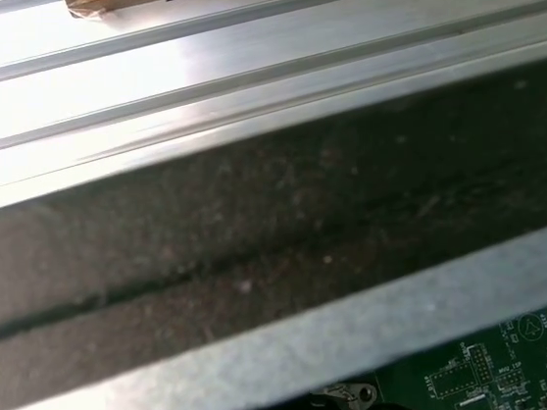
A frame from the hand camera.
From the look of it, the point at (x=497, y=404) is 17.2 cm from the camera.
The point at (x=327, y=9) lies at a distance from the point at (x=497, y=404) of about 21.8 cm.
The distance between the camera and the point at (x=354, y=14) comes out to 22.4 cm.
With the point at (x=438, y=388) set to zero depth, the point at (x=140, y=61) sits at 3.8 cm.
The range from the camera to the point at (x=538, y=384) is 17.5 cm.
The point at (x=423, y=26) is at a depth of 22.5 cm.
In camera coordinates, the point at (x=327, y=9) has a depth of 22.3 cm.
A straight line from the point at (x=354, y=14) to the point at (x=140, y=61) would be 12.2 cm long.
